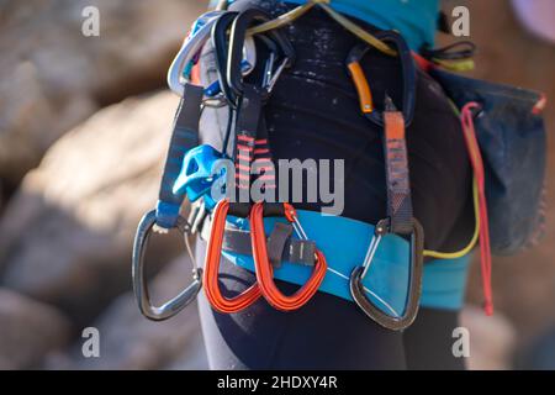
The aluminum carabiner at (216, 259) appears at a camera distance of 951 millimeters.
The distance between the lens and the black carabiner at (412, 286) is 998 millimeters.
Along the camera's viewing axis, the quickdraw at (394, 182) is 985 millimeters out.
The distance of the spot at pixel (361, 166) from the aluminum carabiner at (216, 259) is about 152 millimeters.
From the lens, the spot at pixel (466, 162) is about 1099 millimeters away.
The range from the camera to the spot at pixel (365, 240) is 991 millimeters.
